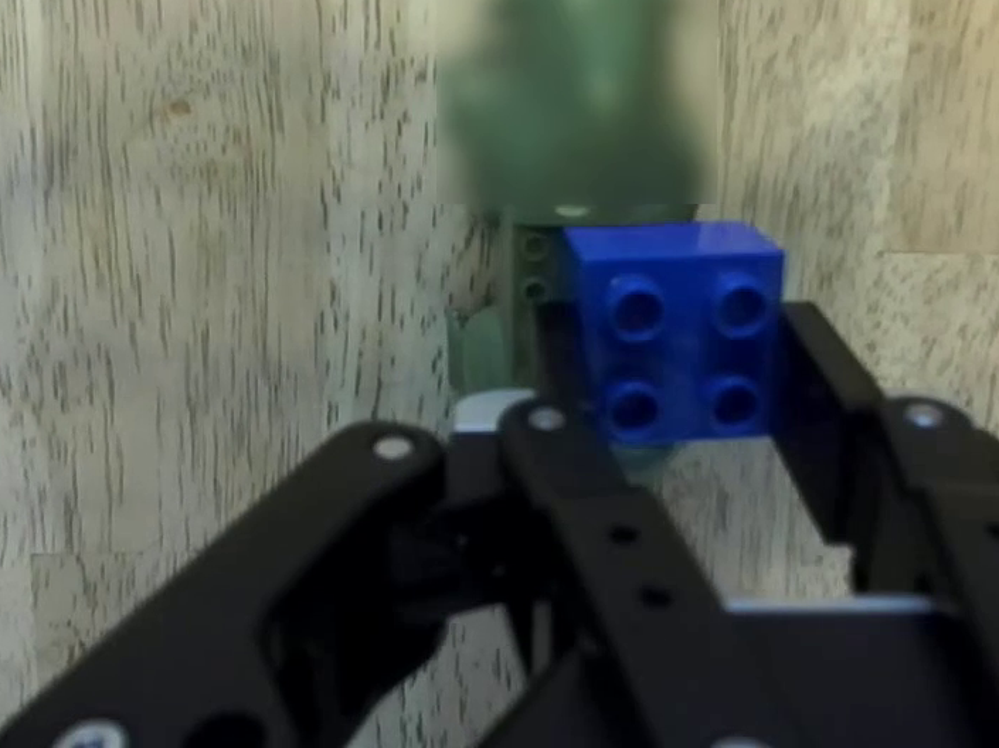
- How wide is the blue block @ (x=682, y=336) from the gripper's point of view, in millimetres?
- Something like 31 millimetres.
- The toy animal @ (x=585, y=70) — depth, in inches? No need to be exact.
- Close to 7 inches.
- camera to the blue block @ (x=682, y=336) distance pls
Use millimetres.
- That's 159 millimetres.
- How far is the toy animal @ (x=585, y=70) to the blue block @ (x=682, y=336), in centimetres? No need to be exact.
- I'd say 5 centimetres.
